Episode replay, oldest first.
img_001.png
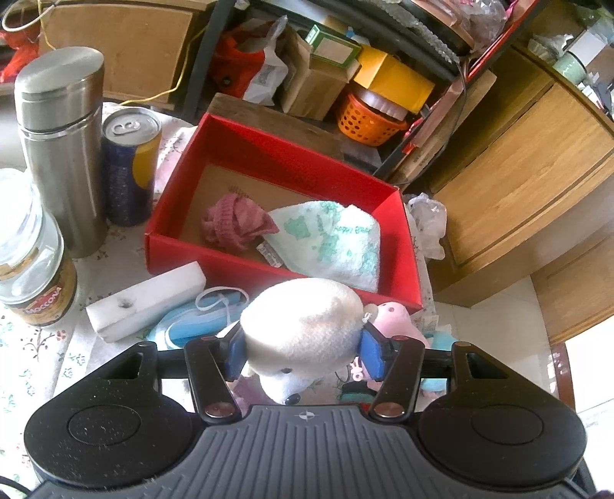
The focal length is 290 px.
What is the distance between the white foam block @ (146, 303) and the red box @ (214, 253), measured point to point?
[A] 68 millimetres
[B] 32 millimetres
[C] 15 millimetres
[A] 68 millimetres
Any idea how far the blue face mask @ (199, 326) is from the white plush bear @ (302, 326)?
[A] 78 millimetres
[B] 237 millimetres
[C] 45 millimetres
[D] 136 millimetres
[D] 136 millimetres
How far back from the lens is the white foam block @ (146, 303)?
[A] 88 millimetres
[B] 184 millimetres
[B] 184 millimetres
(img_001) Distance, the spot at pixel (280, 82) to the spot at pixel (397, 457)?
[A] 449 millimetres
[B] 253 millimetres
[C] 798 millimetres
[C] 798 millimetres
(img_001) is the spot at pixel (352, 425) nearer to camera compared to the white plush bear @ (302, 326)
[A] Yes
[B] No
[A] Yes
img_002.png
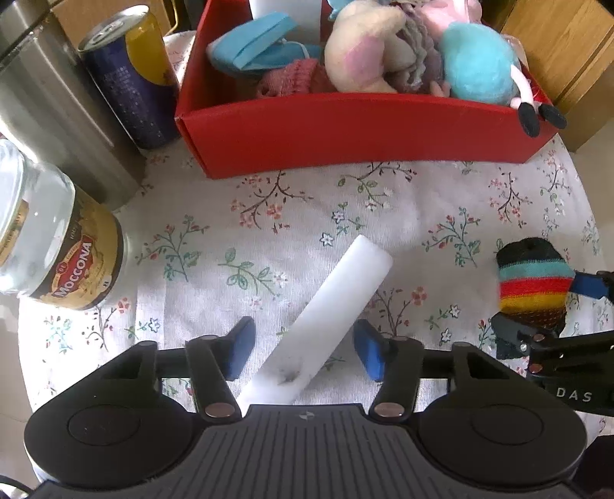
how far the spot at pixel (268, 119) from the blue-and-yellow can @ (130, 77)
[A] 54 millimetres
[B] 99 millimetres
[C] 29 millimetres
[B] 99 millimetres
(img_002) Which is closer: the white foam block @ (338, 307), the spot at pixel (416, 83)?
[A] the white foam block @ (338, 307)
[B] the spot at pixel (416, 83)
[A] the white foam block @ (338, 307)
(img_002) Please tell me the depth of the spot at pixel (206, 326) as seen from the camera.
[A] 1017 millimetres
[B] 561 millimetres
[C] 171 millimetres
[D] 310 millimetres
[C] 171 millimetres
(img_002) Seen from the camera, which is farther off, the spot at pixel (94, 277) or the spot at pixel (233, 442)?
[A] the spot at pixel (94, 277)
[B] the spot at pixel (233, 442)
[A] the spot at pixel (94, 277)
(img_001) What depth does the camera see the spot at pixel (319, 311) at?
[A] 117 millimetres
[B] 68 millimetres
[A] 117 millimetres
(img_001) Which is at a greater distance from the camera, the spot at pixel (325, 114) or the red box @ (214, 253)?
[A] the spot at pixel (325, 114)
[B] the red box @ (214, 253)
[A] the spot at pixel (325, 114)
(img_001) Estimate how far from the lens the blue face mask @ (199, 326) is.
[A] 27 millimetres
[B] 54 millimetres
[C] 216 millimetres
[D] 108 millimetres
[C] 216 millimetres
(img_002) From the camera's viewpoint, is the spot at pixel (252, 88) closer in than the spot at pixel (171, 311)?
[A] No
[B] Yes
[A] No
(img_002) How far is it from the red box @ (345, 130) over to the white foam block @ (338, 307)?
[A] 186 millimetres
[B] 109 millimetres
[B] 109 millimetres
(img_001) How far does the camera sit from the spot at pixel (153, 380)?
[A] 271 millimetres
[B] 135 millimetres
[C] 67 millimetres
[C] 67 millimetres
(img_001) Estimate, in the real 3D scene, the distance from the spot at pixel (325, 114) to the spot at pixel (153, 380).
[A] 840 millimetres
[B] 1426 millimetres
[A] 840 millimetres
